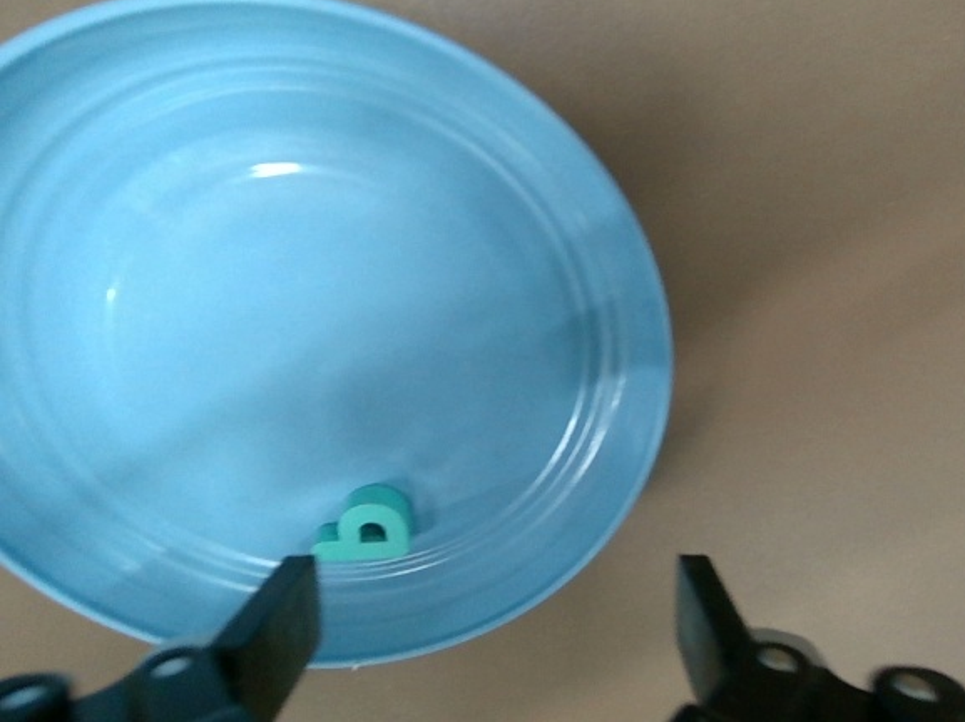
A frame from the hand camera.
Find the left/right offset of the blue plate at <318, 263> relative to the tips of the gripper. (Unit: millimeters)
left by 50

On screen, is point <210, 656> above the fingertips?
no

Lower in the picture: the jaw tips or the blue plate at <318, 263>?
the jaw tips

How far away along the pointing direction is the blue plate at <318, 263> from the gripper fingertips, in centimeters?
1.8

